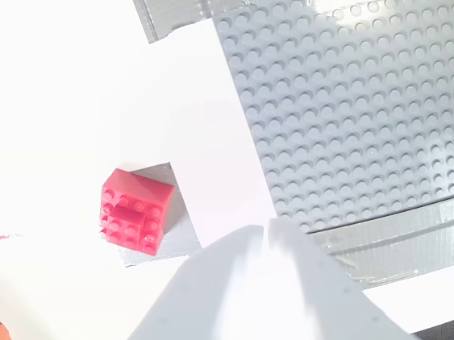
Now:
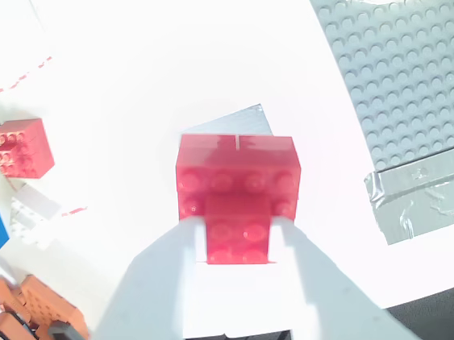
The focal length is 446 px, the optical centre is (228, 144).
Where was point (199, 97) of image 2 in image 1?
[111, 150]
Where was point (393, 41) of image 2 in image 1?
[312, 111]
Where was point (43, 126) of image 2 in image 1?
out of view
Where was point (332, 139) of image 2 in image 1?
[240, 203]
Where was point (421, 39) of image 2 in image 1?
[343, 111]
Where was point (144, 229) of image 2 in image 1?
[60, 263]
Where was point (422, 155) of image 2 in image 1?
[333, 224]
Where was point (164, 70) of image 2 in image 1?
[81, 120]
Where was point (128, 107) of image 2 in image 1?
[46, 150]
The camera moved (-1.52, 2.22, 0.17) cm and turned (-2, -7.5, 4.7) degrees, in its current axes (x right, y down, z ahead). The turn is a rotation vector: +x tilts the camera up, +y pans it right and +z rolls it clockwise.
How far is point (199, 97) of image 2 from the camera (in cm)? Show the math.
Same point in image 1: (111, 150)
Lens distortion: small
With the camera's turn undone = (111, 150) rotated by (2, 7.5, -4.7) degrees = (172, 141)
Disparity in y = 141 - 97 = 44 px
Pixels from centre = 141 - 144 = -3 px
Depth = (focal length * move down - pixels from centre * move ahead) / disparity = (446 * 2.22 - (-3) * 0.17) / 44 = (990.12 - (-0.51)) / 44 = 990.63 / 44 = 22.5 cm
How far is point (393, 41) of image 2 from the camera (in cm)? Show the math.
Same point in image 1: (312, 111)
Lens distortion: too large to triangulate
Depth ~ 18.6 cm
